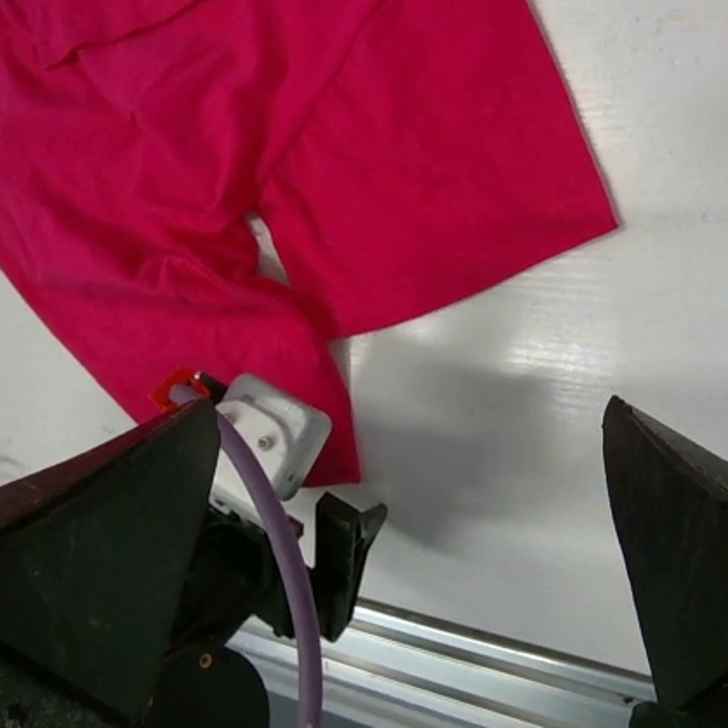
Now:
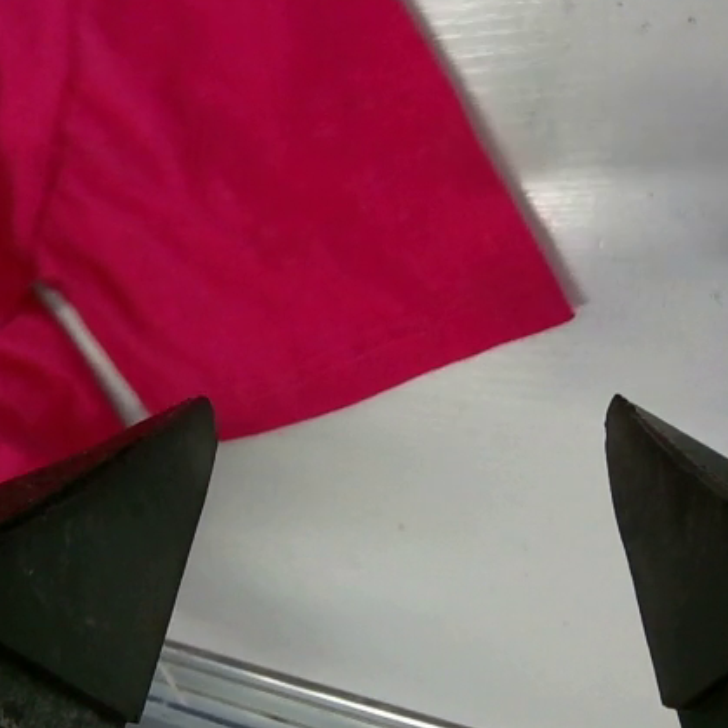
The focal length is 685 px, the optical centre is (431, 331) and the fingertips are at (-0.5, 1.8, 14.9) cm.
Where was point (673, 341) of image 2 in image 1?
[677, 248]
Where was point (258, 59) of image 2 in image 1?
[457, 68]
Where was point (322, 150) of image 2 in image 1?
[481, 122]
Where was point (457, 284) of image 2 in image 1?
[548, 209]
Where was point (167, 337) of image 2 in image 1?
[337, 250]
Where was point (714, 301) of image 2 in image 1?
[704, 220]
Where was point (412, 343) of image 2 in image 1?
[511, 249]
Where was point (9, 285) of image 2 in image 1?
[244, 199]
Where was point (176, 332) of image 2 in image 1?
[344, 246]
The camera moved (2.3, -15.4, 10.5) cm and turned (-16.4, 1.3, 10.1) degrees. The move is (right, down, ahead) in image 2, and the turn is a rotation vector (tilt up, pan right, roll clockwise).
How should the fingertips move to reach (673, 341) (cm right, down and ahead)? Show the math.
Match in image 1: (677, 248)
Lens distortion: small
Without the rotation = (677, 248) rotated by (16.4, -1.3, -10.1) degrees = (643, -7)
Parallax in y = -7 - 341 = -348 px
Pixels from centre = -7 - 331 = -338 px
Depth = (focal length · move down - pixels from centre · move ahead) / parallax = (685 · (-15.4) - (-338) · 10.5) / (-348) = (-10549 - (-3549)) / (-348) = -7000 / (-348) = 20.1 cm
Right of the camera = (x - centre x) · depth / focal length = (673 - 431) · 20.1 / 685 = 7.1 cm
Down from the camera = (y - centre y) · depth / focal length = (341 - 331) · 20.1 / 685 = 0.3 cm
Offset = (right, down, depth) - fingertips = (7.1, 0.3, 20.1) - (-0.5, 1.8, 14.9) = (7.6, -1.5, 5.2) cm
If I closed now, would that point be between the fingertips? no
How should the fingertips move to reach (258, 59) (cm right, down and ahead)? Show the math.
Match in image 1: (457, 68)
Lens distortion: small
Without the rotation = (457, 68) rotated by (16.4, -1.3, -10.1) degrees = (371, -191)
Parallax in y = -191 - 59 = -250 px
Pixels from centre = -191 - 331 = -522 px
Depth = (focal length · move down - pixels from centre · move ahead) / parallax = (685 · (-15.4) - (-522) · 10.5) / (-250) = (-10549 - (-5481)) / (-250) = -5068 / (-250) = 20.3 cm
Right of the camera = (x - centre x) · depth / focal length = (258 - 431) · 20.3 / 685 = -5.1 cm
Down from the camera = (y - centre y) · depth / focal length = (59 - 331) · 20.3 / 685 = -8.1 cm
Offset = (right, down, depth) - fingertips = (-5.1, -8.1, 20.3) - (-0.5, 1.8, 14.9) = (-4.6, -9.9, 5.4) cm
If I closed now, would that point be between the fingertips? no
